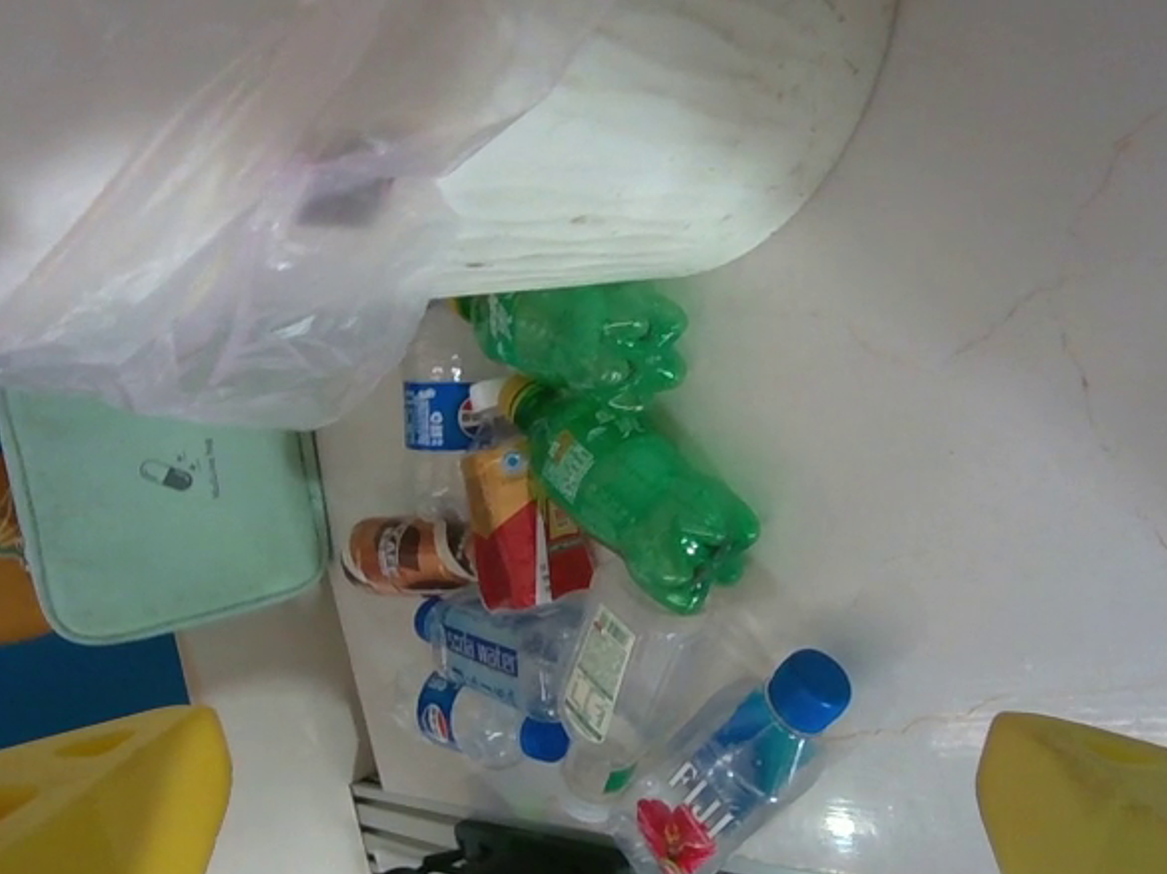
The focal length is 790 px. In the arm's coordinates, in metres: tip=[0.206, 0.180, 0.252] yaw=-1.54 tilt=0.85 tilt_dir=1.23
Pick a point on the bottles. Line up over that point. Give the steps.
Bottles: at (638, 490)
Spot straight below the gripper: (1137, 477)
Error right in the picture ≈ -0.179 m
Error up in the picture ≈ -0.027 m
Picture right, in the arm's axes = (cos(yaw), sin(yaw)) = (cos(-1.54), sin(-1.54)) = (0.031, -1.000)
Picture up, in the arm's axes = (-sin(yaw), cos(yaw)) = (1.000, 0.031)
Move = error right × picture right + error up × picture up = -0.179 × (0.031, -1.000) + (-0.027) × (1.000, 0.031) = (-0.033, 0.178) m
New position = tip + move = (0.206, 0.180) + (-0.033, 0.178) = (0.173, 0.358) m
Distance to move = √((-0.033)² + 0.178²) = 0.181 m
Already lined up (within 0.02 m)? 0.181 ≥ 0.02, so no
